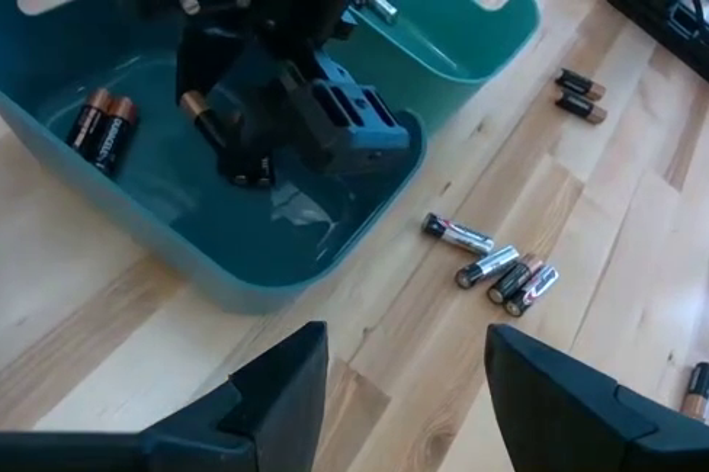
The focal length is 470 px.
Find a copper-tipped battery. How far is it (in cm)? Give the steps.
Position in the image: (571, 80)
Opposite edges: (558, 75), (603, 95)
Span in pixels = sqrt((603 - 558)^2 + (95 - 75)^2) = 49 px
Actual span: about 4.9 cm
Depth = focal length * actual span / span in pixels = 470 * 4.9 / 49 = 47.0 cm
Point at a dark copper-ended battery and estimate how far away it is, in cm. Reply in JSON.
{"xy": [83, 137], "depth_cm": 25.8}
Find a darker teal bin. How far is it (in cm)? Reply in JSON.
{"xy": [254, 241], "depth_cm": 27.7}
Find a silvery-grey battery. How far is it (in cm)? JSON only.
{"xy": [500, 260], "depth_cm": 32.0}
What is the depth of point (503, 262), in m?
0.321
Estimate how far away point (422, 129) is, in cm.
25.3
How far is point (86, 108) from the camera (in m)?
0.265
